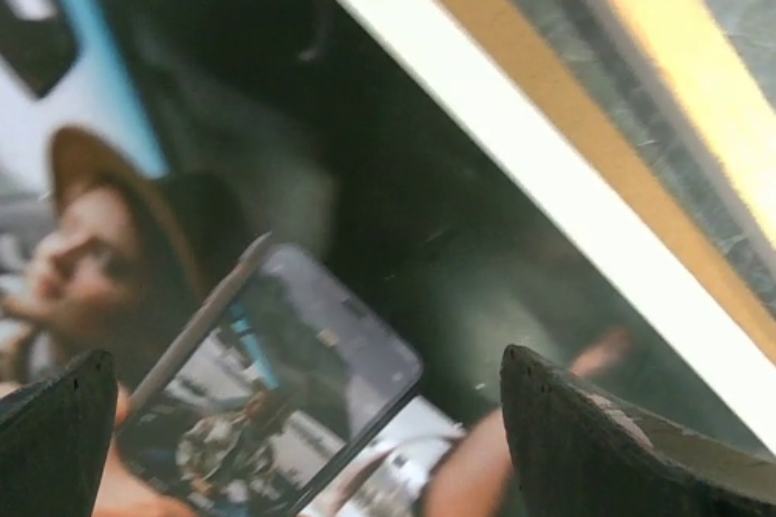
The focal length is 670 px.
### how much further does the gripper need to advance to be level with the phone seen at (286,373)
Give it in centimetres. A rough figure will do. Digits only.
3

